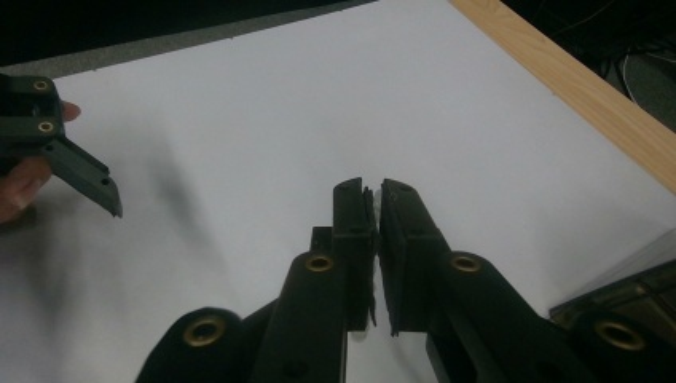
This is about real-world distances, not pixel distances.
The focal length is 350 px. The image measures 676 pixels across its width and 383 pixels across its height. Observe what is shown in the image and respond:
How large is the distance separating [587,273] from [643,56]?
5.587 feet

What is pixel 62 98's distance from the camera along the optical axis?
28.6 centimetres

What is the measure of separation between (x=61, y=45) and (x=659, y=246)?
1.56m

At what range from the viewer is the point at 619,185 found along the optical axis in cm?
27.8

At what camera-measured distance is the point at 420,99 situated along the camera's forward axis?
31.5 centimetres

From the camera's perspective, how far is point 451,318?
2.49 inches

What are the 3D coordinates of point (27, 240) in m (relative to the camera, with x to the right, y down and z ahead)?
(-0.200, 0.032, 0.222)

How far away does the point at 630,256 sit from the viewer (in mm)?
243

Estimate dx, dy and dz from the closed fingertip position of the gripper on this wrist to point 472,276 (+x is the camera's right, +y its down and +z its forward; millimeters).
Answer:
(17, 10, -46)

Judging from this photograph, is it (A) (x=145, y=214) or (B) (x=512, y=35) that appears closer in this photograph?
(A) (x=145, y=214)

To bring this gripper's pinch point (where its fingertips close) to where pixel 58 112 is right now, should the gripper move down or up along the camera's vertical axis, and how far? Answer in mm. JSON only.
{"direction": "up", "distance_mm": 44}

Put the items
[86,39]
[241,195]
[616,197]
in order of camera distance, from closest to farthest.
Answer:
[241,195] → [616,197] → [86,39]

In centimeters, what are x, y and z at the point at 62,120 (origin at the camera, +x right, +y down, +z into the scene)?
(-13.1, -3.4, 16.3)

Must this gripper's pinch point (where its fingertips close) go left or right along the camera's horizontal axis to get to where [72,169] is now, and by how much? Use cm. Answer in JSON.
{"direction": "left", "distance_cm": 12.6}

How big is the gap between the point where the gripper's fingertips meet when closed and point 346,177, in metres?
0.15

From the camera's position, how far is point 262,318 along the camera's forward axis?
0.218 ft

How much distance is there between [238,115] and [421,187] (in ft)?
0.53

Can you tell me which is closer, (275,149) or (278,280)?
(278,280)

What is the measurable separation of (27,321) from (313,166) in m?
0.20

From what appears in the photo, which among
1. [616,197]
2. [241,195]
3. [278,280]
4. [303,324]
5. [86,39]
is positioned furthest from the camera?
[86,39]

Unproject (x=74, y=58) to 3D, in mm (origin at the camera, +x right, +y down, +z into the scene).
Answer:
(-900, -454, 1175)

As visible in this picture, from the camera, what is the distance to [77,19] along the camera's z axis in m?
1.10

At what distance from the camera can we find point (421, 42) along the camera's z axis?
0.36 m

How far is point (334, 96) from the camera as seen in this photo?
1.013 feet

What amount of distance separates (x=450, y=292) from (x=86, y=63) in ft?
4.81

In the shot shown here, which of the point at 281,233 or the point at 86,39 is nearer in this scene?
the point at 281,233

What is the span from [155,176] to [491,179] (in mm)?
256
